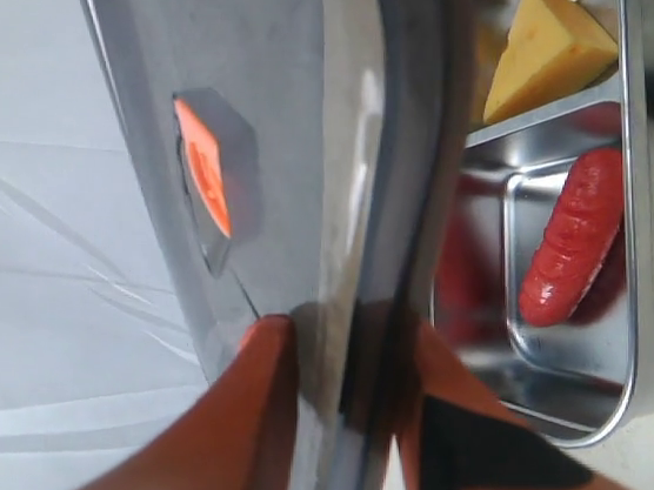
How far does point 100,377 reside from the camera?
23.81 inches

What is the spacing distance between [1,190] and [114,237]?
0.11 metres

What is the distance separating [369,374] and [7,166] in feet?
1.88

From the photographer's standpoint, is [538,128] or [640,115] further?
[538,128]

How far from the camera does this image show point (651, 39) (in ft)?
0.66

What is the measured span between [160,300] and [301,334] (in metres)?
0.54

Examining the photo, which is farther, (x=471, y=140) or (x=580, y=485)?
(x=471, y=140)

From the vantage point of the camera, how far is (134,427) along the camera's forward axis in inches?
24.22

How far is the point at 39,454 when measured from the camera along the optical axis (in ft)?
1.91

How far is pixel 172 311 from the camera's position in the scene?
0.63 m

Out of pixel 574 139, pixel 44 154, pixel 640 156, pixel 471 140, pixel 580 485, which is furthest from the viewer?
pixel 44 154

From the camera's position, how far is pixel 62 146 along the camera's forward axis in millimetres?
590

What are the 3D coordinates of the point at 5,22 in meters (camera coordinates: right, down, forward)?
(-0.318, -0.220, 0.570)

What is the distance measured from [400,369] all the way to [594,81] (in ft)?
0.73

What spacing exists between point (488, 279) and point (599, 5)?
0.501 feet

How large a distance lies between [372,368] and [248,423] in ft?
0.11

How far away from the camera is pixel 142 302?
0.62 meters

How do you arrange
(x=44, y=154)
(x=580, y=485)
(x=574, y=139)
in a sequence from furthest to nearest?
(x=44, y=154)
(x=574, y=139)
(x=580, y=485)

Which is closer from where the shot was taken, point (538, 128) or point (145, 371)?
point (538, 128)

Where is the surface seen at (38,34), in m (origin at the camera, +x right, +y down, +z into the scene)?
(-0.292, -0.213, 0.582)

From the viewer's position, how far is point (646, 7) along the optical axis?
0.653 ft

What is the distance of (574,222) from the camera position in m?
0.25

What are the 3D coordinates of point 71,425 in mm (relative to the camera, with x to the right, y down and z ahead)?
(-252, 177, 595)
